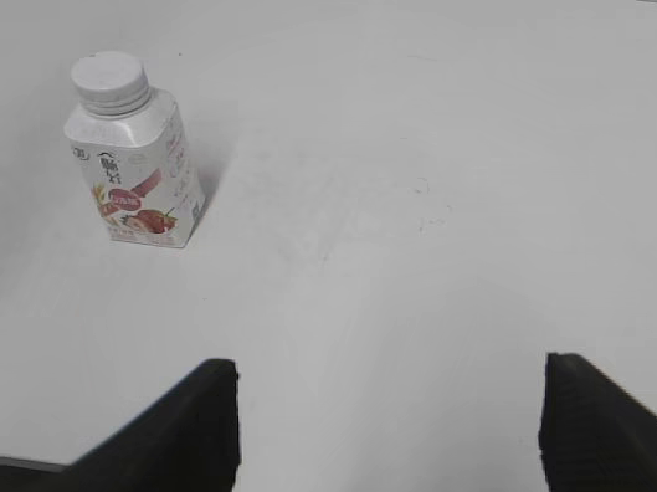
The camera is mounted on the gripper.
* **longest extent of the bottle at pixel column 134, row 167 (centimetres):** 12.9
